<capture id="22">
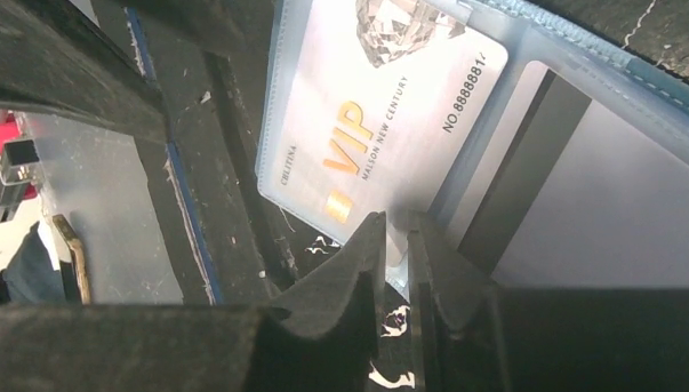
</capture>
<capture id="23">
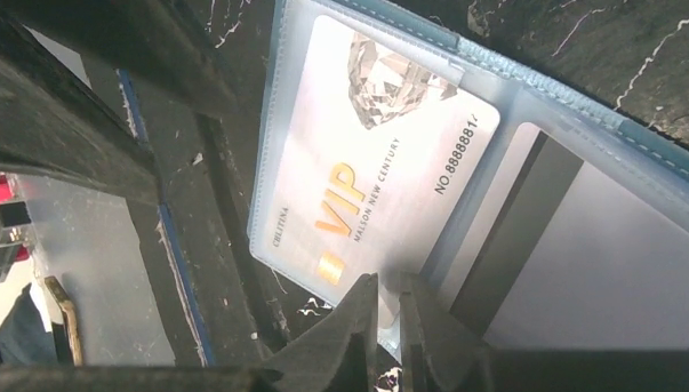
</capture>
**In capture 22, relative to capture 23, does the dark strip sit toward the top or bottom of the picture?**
Top

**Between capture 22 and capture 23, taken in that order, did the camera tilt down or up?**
Up

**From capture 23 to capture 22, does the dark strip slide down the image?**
No

